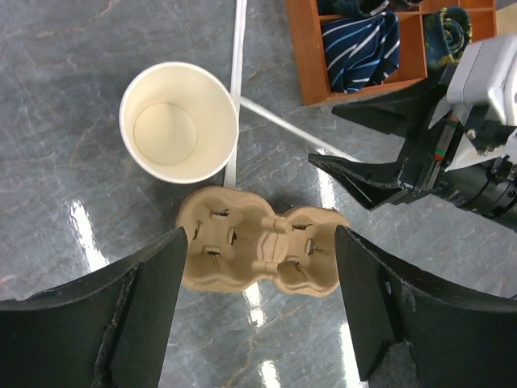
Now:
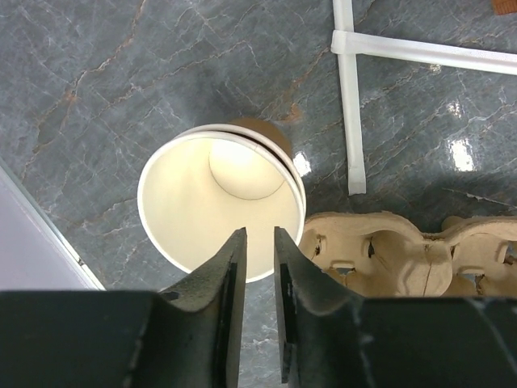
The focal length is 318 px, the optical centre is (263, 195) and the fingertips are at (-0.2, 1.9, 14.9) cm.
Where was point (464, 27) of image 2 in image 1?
[291, 107]
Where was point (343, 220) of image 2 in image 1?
[230, 192]
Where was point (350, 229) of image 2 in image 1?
[233, 200]
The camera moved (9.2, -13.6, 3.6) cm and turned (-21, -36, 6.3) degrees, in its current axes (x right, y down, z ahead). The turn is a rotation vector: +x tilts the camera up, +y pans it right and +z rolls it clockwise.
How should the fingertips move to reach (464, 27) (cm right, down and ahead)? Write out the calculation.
Match in image 1: (291, 107)
Lens distortion: small
With the camera's turn undone = (291, 107) rotated by (21, 36, -6.3) degrees = (558, -129)
Disparity in y = -129 - 27 = -156 px
Pixels from centre = -129 - 195 = -324 px
Depth = (focal length · move down - pixels from centre · move ahead) / disparity = (318 · (-13.6) - (-324) · 3.6) / (-156) = (-4324.8 - (-1166.4)) / (-156) = -3158.4 / (-156) = 20.2 cm
Right of the camera ≈ 13.0 cm
Down from the camera ≈ -10.8 cm
From the fingertips = (right, down, depth) - fingertips = (13.0, -10.8, 20.2) - (-0.2, 1.9, 14.9) = (13.2, -12.7, 5.3) cm
Between the fingers? no
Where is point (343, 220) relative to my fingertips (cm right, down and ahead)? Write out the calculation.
Match in image 1: (230, 192)
Lens distortion: small
With the camera's turn undone = (230, 192) rotated by (21, 36, -6.3) degrees = (448, 46)
Disparity in y = 46 - 220 = -174 px
Pixels from centre = 46 - 195 = -149 px
Depth = (focal length · move down - pixels from centre · move ahead) / disparity = (318 · (-13.6) - (-149) · 3.6) / (-174) = (-4324.8 - (-536.4)) / (-174) = -3788.4 / (-174) = 21.8 cm
Right of the camera = (x - centre x) · depth / focal length = (343 - 263) · 21.8 / 318 = 5.5 cm
Down from the camera = (y - centre y) · depth / focal length = (220 - 195) · 21.8 / 318 = 1.7 cm
From the fingertips = (right, down, depth) - fingertips = (5.5, 1.7, 21.8) - (-0.2, 1.9, 14.9) = (5.7, -0.2, 6.9) cm
Between the fingers? no
